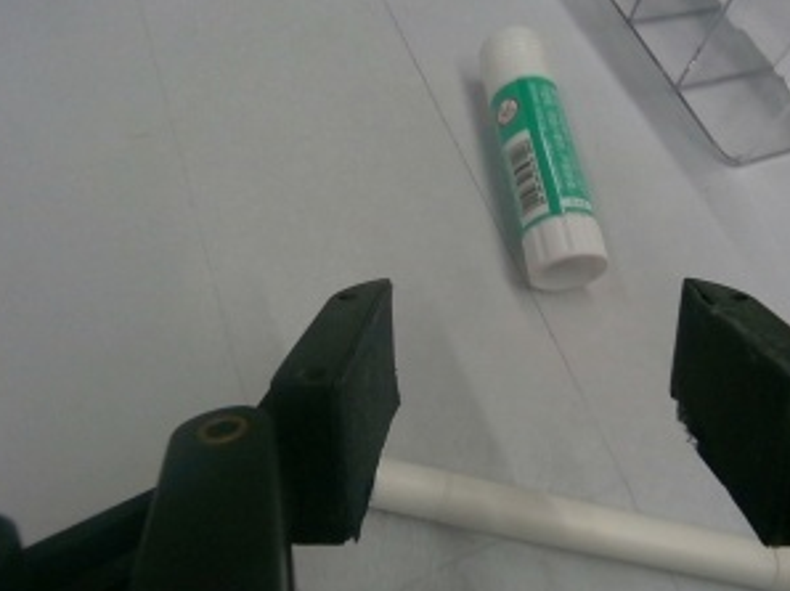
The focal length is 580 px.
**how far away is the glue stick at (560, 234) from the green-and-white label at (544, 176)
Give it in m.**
0.021 metres

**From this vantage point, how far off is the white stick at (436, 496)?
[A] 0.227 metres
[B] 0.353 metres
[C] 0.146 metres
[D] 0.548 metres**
[C]

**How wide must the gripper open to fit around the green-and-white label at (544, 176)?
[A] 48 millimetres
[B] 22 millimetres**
[B]

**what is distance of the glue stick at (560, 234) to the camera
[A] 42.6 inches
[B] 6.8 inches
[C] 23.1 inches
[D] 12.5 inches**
[B]

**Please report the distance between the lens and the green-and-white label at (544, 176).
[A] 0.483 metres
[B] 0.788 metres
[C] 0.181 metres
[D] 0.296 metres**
[C]

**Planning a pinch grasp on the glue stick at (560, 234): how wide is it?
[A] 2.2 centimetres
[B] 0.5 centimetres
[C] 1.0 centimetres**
[A]

